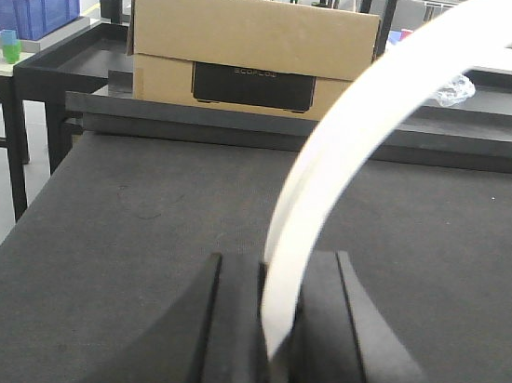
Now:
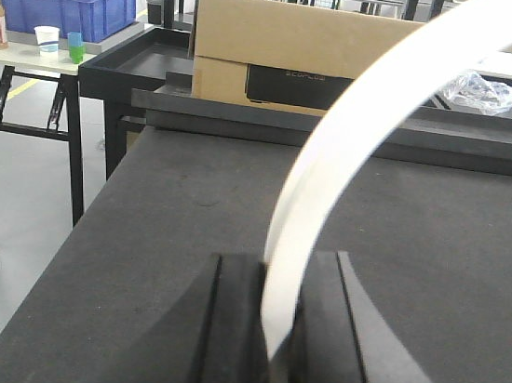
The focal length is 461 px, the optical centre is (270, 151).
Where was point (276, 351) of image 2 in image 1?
moved
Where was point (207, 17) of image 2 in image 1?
[146, 11]
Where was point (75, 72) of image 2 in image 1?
[11, 73]
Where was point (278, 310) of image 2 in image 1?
moved
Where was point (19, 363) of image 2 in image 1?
out of view
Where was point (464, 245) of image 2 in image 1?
[421, 247]
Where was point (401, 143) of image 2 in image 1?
hidden
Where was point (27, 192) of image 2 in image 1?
out of view
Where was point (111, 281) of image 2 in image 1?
[32, 314]
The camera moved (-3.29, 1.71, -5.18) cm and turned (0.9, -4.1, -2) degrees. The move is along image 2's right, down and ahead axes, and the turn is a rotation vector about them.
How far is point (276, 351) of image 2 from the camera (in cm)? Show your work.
Same point in image 1: it moved, so can't triangulate
Depth by eye ≈ 8.6 cm
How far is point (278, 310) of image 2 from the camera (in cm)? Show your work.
Same point in image 1: it moved, so can't triangulate
Depth by eye ≈ 8.7 cm
